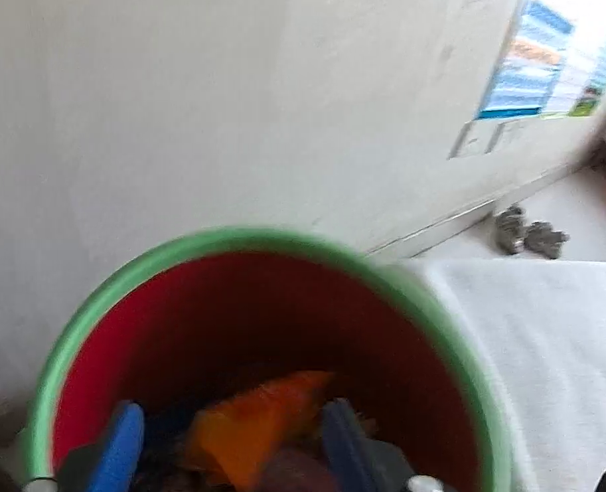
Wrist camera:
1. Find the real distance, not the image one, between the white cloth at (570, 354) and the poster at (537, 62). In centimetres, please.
Looks like 74.0 centimeters.
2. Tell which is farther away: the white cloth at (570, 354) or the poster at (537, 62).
The poster, I'd say.
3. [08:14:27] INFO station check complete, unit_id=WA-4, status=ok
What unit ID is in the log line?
WA-4
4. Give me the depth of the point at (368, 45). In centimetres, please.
It's about 44.3 centimeters away.
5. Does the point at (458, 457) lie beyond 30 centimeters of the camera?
no
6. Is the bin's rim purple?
No, the rim is green.
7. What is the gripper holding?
It looks like an orange packet or wrapper is between the fingers, but it's not clear whether they are gripping it.
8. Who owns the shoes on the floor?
Can't tell from the photo.
